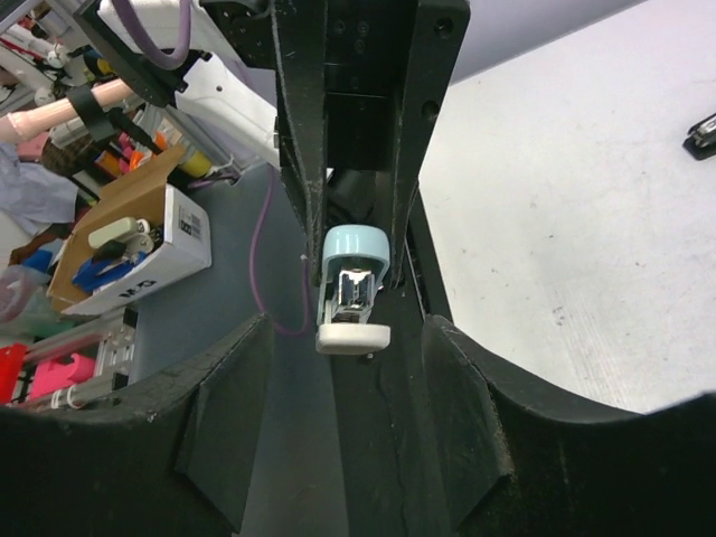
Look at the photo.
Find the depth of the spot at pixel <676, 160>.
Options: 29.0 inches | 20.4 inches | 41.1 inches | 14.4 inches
20.4 inches
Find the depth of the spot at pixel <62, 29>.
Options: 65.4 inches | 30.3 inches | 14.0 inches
30.3 inches
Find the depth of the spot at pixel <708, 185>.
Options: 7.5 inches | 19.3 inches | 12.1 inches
19.3 inches
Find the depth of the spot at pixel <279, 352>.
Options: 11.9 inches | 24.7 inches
24.7 inches
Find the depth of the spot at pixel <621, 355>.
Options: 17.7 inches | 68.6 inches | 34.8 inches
17.7 inches
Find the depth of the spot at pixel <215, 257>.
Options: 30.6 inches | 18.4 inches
30.6 inches
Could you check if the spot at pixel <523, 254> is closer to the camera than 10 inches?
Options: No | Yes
No
